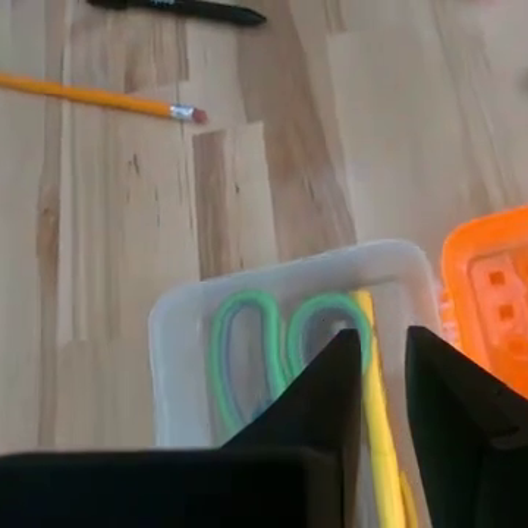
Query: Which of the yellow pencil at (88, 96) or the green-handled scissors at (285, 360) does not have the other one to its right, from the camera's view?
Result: the green-handled scissors
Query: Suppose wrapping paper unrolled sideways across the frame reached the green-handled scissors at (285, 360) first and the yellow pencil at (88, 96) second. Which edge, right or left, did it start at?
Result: right
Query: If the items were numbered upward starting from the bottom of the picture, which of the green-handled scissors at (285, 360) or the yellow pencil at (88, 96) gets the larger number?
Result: the yellow pencil
